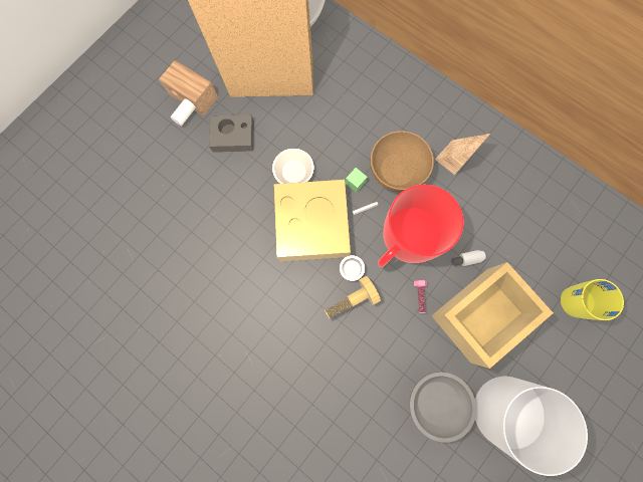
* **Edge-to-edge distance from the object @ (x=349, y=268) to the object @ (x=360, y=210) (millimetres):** 62
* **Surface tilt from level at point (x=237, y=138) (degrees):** 0
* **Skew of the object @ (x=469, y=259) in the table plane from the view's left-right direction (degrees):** 12
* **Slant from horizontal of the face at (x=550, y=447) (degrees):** 90
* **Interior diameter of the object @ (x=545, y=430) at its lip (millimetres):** 86
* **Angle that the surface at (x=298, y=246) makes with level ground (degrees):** 0
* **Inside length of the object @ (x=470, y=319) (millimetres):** 87
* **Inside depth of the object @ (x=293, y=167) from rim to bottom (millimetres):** 15
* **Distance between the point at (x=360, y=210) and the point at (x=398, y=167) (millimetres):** 87
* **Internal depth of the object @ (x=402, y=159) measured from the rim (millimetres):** 34
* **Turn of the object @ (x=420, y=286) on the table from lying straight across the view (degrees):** 89
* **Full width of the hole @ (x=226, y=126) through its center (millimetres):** 25
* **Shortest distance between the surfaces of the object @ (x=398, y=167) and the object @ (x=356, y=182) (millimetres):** 9
